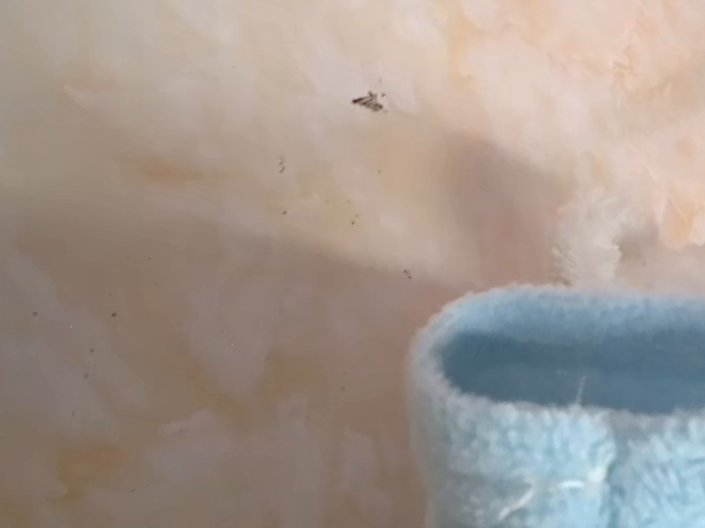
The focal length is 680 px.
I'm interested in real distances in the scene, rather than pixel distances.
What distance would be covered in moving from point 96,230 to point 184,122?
0.040m

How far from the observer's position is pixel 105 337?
17.3 cm

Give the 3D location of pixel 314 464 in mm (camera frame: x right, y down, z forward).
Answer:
(-9, 53, 195)

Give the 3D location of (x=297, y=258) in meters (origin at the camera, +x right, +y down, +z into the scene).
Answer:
(-0.014, -0.001, 0.212)

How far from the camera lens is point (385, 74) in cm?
26.1

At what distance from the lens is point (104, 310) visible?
0.175 metres

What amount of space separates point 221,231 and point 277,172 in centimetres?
2.8

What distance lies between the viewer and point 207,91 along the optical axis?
21.1 centimetres

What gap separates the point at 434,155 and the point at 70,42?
0.125 meters

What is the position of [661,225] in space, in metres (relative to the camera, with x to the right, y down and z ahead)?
(0.181, -0.022, 0.374)

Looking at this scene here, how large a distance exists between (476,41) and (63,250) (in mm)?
200

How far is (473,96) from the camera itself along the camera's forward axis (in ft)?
0.959

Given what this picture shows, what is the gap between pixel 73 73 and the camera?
0.188 m

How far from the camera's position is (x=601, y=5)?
0.403m

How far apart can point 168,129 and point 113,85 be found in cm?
1.6

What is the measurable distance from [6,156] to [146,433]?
0.066 meters

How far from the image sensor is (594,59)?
0.376m

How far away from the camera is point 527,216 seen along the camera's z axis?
29.2 cm
